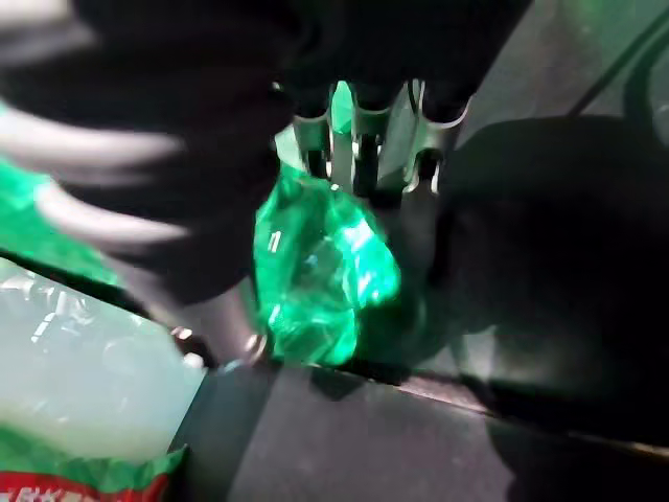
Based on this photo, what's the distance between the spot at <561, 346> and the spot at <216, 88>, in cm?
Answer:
I get 15 cm.
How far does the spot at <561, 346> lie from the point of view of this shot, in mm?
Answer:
133 mm or so.
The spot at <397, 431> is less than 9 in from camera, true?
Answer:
yep
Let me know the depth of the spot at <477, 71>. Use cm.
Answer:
It's roughly 8 cm from the lens.
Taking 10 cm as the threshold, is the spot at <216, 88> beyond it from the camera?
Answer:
nope
